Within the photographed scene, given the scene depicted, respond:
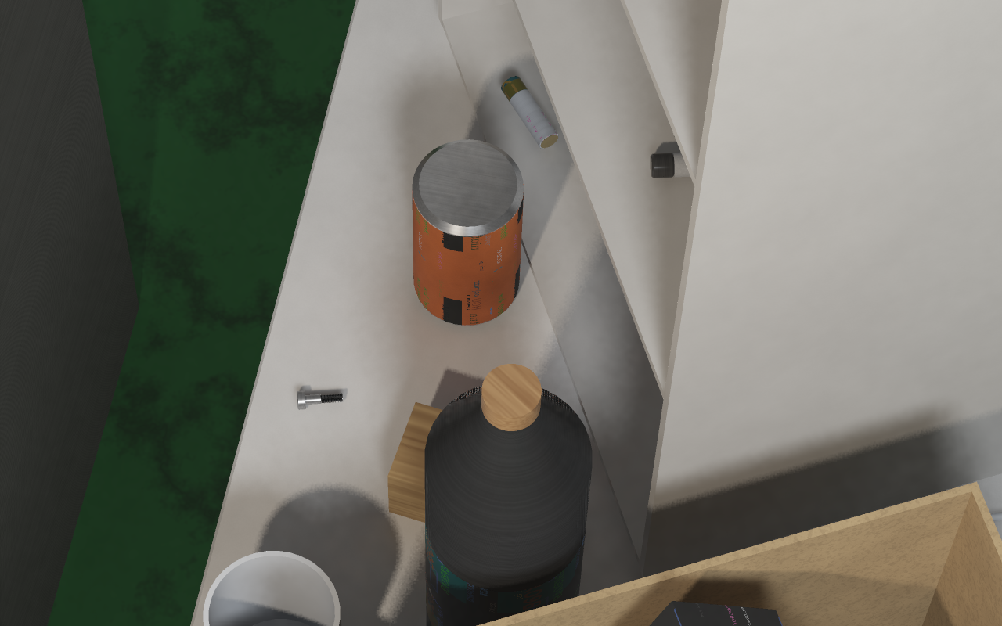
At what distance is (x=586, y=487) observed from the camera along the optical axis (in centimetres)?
160.2

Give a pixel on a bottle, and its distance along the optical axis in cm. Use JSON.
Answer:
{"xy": [504, 501], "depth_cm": 157.3}

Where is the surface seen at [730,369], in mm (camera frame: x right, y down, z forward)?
(120, 30, 1606)

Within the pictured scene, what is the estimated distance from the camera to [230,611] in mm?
1763

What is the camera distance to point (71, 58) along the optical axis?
2.463m

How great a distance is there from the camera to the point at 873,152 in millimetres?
1440

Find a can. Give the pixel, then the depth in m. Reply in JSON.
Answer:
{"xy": [466, 232], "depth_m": 1.797}

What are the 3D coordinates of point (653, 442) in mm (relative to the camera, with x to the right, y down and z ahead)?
(92, 79, 1861)

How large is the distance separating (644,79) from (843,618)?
32.3cm

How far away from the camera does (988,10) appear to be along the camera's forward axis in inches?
53.39

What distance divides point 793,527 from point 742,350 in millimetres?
272

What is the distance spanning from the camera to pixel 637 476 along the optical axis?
185.0 cm

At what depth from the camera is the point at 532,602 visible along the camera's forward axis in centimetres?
167.4

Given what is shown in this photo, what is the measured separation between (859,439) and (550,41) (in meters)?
0.286

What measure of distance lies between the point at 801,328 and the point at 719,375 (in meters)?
0.052

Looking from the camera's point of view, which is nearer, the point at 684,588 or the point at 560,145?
the point at 684,588

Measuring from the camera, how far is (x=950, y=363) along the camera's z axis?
1.690m

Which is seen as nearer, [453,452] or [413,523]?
[453,452]

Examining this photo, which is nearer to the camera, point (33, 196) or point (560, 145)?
point (560, 145)
